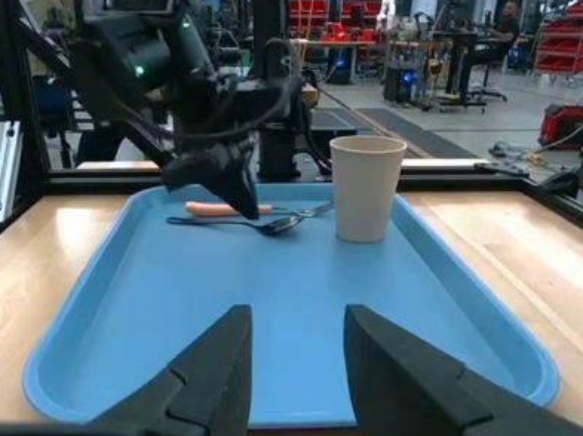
am I lined up on the tray at (297, 309) to within 2 inches Answer: no
what's the forward distance to the tray at (297, 309) from the fingertips along the tool axis
Answer in inches. Leave out the unit. Answer: 10.7
